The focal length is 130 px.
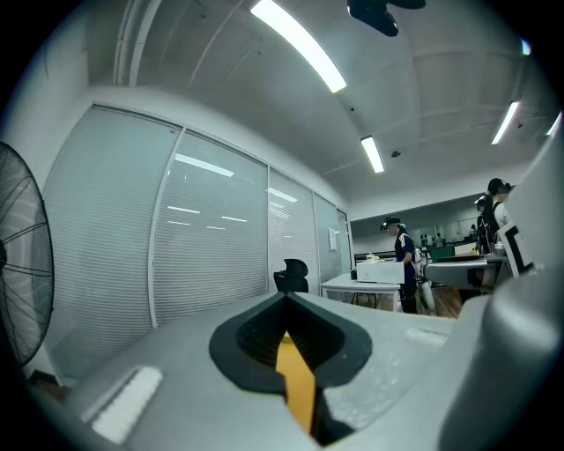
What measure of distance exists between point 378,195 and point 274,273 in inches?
135.43

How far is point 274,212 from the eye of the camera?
1.595 m

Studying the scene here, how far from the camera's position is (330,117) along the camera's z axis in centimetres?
190.7

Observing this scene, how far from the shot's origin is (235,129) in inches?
53.34

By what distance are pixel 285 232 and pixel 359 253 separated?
12.156ft

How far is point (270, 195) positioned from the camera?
1596 mm

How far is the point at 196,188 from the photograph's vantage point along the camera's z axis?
3.288ft

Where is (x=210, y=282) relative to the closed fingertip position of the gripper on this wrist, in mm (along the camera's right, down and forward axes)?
(-603, 386, 853)

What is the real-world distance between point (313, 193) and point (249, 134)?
143.4 cm

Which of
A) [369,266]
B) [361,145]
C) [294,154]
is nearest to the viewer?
[369,266]

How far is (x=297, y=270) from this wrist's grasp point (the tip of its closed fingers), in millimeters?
1136

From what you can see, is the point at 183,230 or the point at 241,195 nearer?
the point at 183,230

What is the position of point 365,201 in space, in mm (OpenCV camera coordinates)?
(2273, -755, 3337)

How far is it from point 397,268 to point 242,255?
164.9 centimetres

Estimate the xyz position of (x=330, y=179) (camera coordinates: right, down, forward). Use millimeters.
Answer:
(1163, -1231, 3126)

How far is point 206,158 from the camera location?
108.7 centimetres

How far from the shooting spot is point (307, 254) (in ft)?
6.328

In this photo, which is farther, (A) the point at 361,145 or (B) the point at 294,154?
(A) the point at 361,145

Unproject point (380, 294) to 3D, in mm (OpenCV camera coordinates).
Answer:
(2322, 1596, 2598)

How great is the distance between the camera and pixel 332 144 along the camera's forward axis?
2527mm

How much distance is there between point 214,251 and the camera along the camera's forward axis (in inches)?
40.94

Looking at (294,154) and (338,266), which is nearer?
(294,154)

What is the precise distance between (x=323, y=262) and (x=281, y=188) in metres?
1.461

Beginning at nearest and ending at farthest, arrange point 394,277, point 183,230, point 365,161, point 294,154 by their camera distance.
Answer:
point 183,230 < point 394,277 < point 294,154 < point 365,161

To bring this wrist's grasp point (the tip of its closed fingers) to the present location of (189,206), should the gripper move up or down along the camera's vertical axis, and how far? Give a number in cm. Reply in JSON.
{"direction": "up", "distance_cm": 23.0}

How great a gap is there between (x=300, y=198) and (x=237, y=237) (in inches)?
47.48

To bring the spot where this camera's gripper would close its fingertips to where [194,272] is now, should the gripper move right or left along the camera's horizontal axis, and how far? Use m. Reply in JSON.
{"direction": "left", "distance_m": 0.697}
